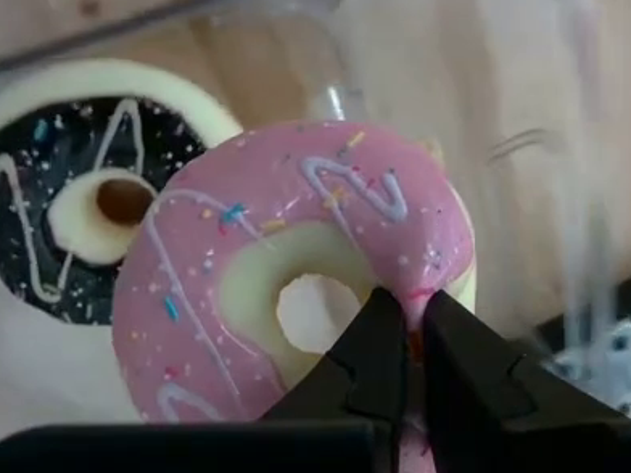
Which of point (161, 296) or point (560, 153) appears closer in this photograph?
point (161, 296)

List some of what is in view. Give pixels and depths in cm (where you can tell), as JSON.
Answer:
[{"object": "pink-iced doughnut", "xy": [292, 288]}, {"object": "chocolate-iced doughnut", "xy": [82, 200], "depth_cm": 15.1}]

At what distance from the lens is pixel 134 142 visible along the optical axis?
0.478 feet

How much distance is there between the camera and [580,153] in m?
0.217

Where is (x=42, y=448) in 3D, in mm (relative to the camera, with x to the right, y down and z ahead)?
(-18, 14, 36)

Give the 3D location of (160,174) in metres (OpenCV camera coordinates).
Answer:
(-0.043, -0.017, 0.151)

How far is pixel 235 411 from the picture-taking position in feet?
0.334

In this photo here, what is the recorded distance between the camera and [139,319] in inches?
4.22

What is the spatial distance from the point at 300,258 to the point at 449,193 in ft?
0.106

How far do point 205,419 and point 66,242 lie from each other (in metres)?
0.077

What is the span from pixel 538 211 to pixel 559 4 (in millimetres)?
86

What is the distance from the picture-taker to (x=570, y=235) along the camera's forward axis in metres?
0.235

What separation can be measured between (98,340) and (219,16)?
0.125 metres

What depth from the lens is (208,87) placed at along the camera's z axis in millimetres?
171

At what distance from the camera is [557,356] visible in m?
0.257

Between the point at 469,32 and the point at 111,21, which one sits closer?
the point at 111,21

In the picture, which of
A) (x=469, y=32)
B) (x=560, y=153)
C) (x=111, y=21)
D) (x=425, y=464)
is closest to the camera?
(x=425, y=464)

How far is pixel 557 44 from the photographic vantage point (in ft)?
0.632
